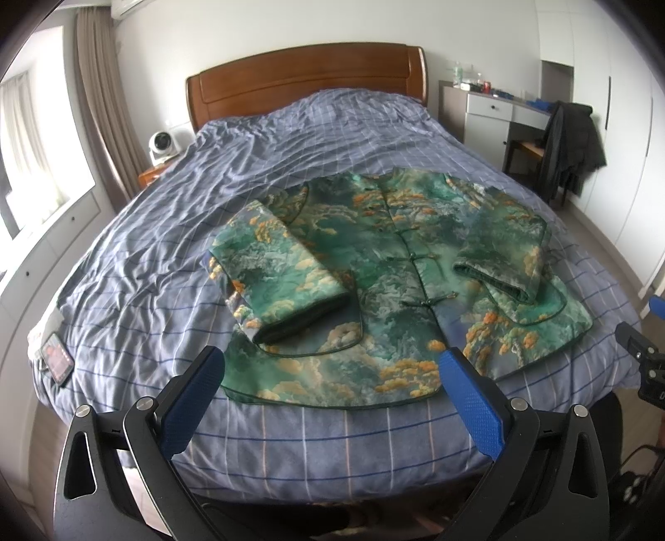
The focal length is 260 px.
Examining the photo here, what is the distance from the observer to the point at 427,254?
0.405 m

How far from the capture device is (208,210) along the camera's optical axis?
0.603m

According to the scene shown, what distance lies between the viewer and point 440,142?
3.227ft

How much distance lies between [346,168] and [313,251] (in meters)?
0.438

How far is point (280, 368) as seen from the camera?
28.3 cm

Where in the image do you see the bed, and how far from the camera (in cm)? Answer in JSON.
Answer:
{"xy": [166, 257], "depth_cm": 51.0}

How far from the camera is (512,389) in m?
0.251

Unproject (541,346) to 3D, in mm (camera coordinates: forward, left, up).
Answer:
(245, -280, -93)

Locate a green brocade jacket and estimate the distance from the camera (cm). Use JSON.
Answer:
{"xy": [387, 287], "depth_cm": 36.1}

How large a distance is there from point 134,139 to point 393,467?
278.8 centimetres

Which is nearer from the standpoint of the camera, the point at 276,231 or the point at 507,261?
the point at 507,261

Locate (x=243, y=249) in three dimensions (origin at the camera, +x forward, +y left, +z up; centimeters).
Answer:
(42.0, 14.8, 4.6)

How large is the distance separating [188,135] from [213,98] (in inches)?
19.03

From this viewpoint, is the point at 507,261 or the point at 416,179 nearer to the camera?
the point at 507,261

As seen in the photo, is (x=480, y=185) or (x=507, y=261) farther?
(x=480, y=185)

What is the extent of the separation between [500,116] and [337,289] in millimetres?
1920

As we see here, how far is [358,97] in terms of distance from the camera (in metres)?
1.326

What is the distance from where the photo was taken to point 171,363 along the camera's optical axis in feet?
1.044

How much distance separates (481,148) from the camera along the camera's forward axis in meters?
1.477

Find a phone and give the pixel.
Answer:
(56, 362)
